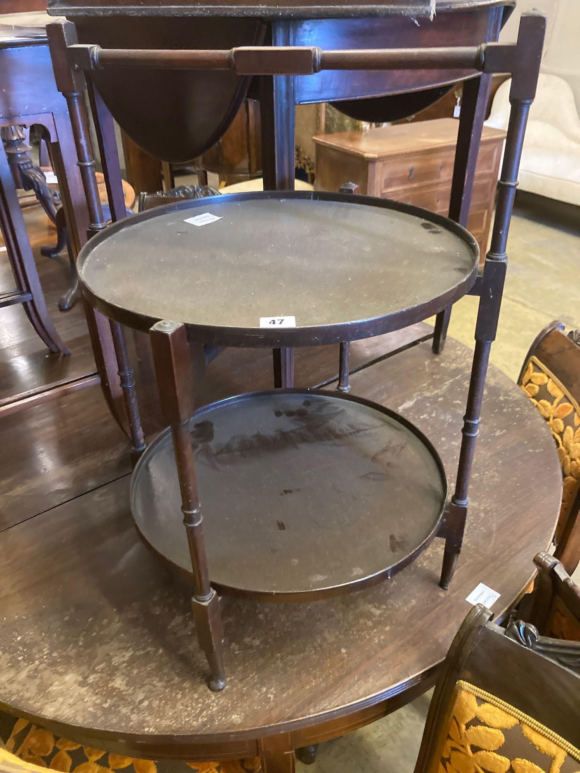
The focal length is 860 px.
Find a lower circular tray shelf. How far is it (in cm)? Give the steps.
Pixel: (295, 493)
Edges: (130, 498), (446, 491)
Size in pixels = √((446 − 130)² + (498 − 491)²) = 316 px
Actual size ≈ 47.7 cm
Distance from the camera = focal length × actual size ÷ size in pixels = 860 × 47.7 ÷ 316 = 129.8 cm
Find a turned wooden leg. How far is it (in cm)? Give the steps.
Pixel: (190, 500)
Edges: (165, 320), (218, 688)
Size in pixels = √((218 − 165)² + (688 − 320)²) = 372 px
Actual size ≈ 40.6 cm
Distance from the camera = focal length × actual size ÷ size in pixels = 860 × 40.6 ÷ 372 = 93.9 cm
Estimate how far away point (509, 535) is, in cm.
135.8
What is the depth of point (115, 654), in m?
1.17
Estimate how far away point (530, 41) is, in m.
0.91
